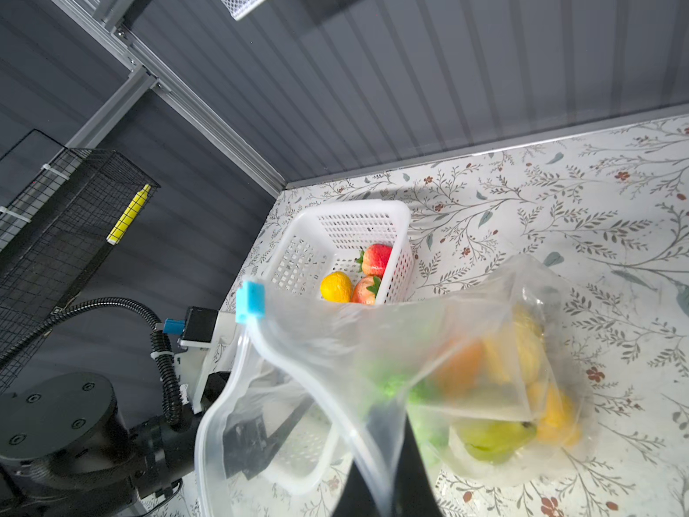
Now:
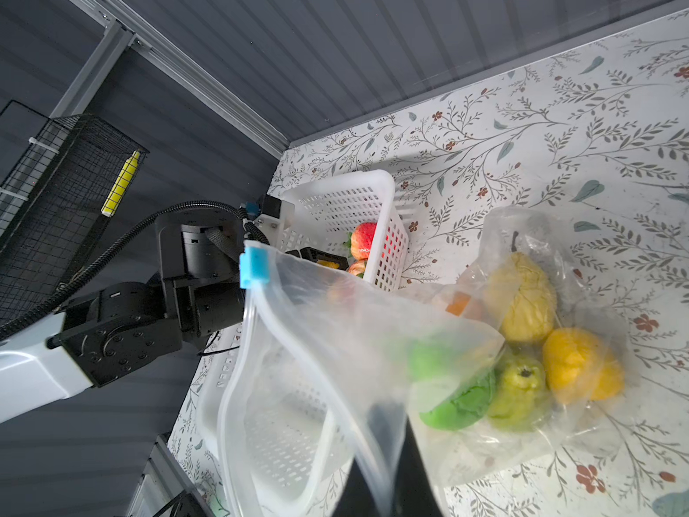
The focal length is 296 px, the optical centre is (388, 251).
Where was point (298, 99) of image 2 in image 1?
[302, 149]
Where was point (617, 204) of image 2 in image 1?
[573, 274]
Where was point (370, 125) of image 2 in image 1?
[367, 179]
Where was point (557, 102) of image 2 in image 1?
[528, 184]
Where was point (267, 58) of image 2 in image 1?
[279, 113]
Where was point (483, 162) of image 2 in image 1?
[467, 226]
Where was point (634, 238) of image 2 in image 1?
[586, 303]
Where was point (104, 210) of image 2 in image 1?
[110, 238]
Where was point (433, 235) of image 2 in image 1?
[422, 285]
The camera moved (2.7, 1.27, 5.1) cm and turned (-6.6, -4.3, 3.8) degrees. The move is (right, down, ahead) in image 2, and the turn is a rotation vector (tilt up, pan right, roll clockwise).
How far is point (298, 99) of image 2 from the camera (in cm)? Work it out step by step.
In image 1: (302, 149)
Lens distortion: small, but non-square pixels can throw off triangulation
Depth ≈ 69.5 cm
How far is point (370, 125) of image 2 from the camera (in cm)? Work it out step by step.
In image 1: (367, 179)
Lens distortion: small, but non-square pixels can throw off triangulation
Depth ≈ 61.0 cm
